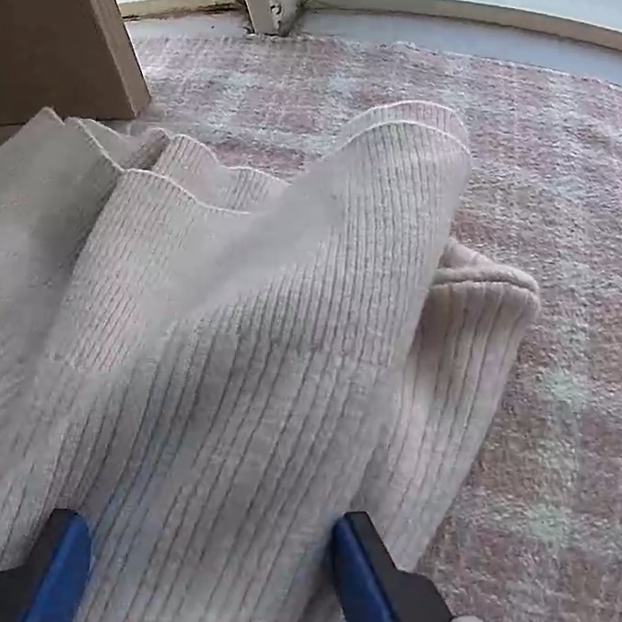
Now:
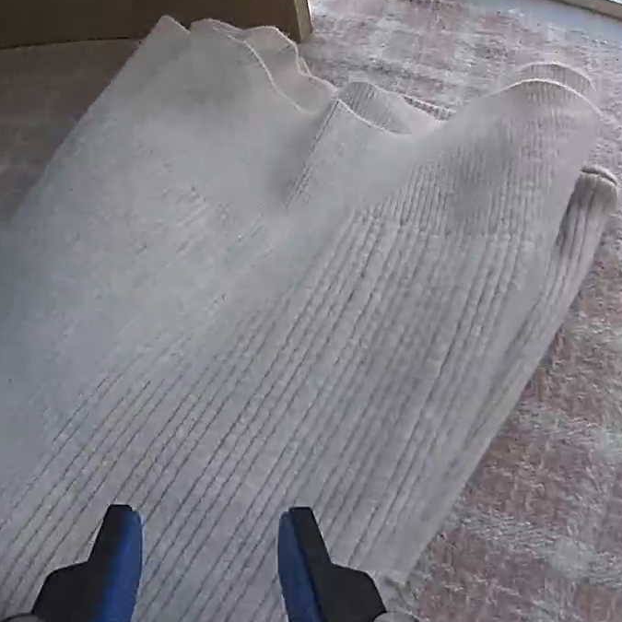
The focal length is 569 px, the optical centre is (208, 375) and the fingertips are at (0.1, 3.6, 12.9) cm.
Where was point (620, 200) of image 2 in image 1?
[541, 305]
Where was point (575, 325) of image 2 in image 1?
[470, 510]
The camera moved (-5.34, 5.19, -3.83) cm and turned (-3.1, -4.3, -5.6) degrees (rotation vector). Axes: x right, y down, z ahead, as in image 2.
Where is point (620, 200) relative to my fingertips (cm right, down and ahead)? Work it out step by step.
Match in image 1: (541, 305)
Lens distortion: too large to triangulate
Estimated depth ≈ 17.9 cm
Right of the camera ≈ 16.8 cm
Down from the camera ≈ -7.1 cm
From the fingertips = (right, down, depth) - fingertips = (16.8, -7.1, 17.9) - (0.1, 3.6, 12.9) = (16.7, -10.7, 5.0) cm
Between the fingers? no
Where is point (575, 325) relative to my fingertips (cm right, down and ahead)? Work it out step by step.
Match in image 1: (470, 510)
Lens distortion: too large to triangulate
Estimated depth ≈ 16.3 cm
Right of the camera ≈ 12.4 cm
Down from the camera ≈ -1.7 cm
From the fingertips = (right, down, depth) - fingertips = (12.4, -1.7, 16.3) - (0.1, 3.6, 12.9) = (12.3, -5.3, 3.4) cm
Between the fingers? no
